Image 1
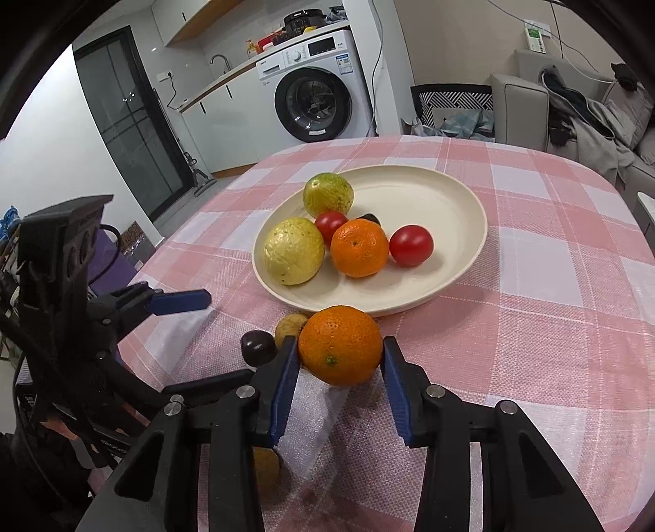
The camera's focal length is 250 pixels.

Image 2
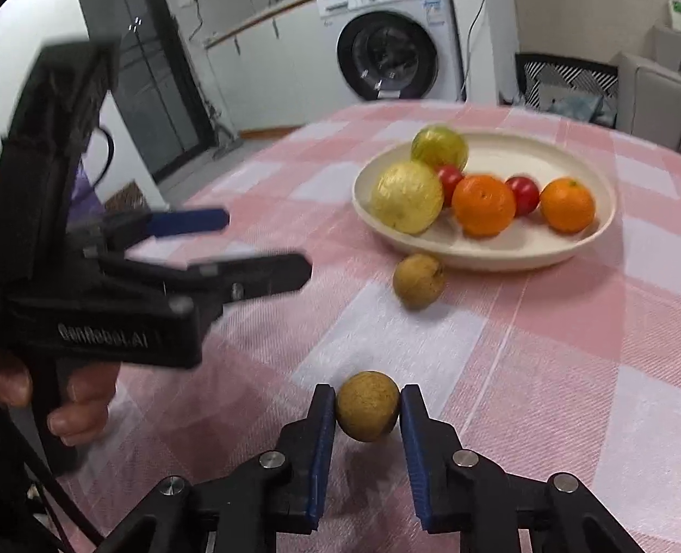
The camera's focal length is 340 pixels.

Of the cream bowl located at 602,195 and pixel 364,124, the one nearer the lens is the cream bowl located at 602,195.
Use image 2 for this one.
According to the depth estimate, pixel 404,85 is 1.238 metres from the camera.
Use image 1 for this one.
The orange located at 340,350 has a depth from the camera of 0.105 metres.
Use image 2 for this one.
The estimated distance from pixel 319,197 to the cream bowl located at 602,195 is 0.245 metres.
